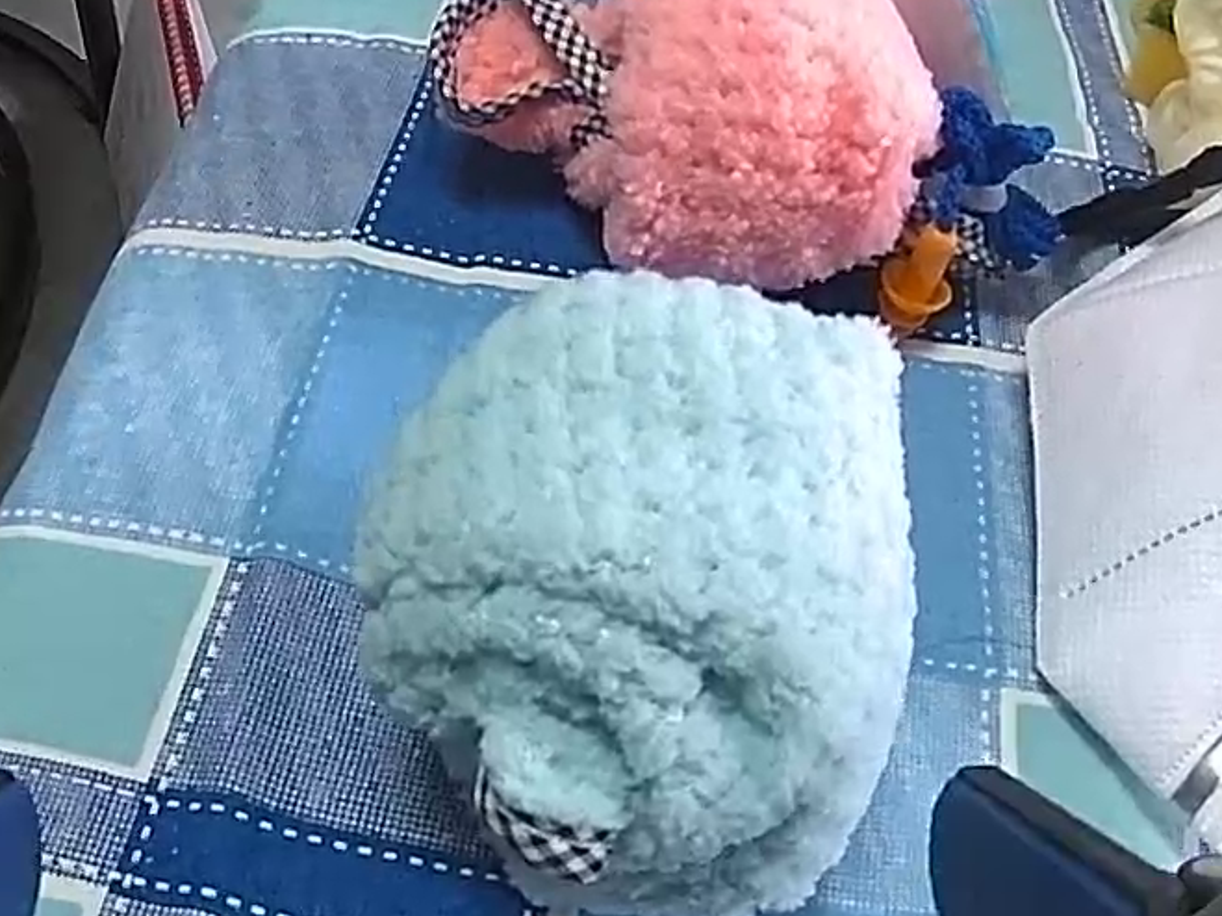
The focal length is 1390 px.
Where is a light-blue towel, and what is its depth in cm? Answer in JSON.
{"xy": [635, 577], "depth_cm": 14.3}
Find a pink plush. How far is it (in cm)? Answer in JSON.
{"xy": [757, 141], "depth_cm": 21.7}
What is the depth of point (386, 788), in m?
0.19
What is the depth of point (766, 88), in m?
0.21
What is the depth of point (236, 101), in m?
0.30
